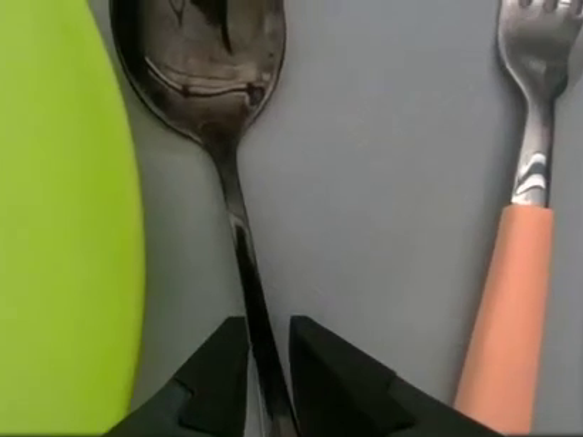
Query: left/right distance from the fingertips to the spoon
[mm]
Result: Left 18 mm
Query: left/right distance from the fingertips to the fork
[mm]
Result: Right 67 mm
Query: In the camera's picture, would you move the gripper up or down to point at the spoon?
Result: Up
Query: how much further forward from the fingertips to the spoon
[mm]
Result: 25 mm
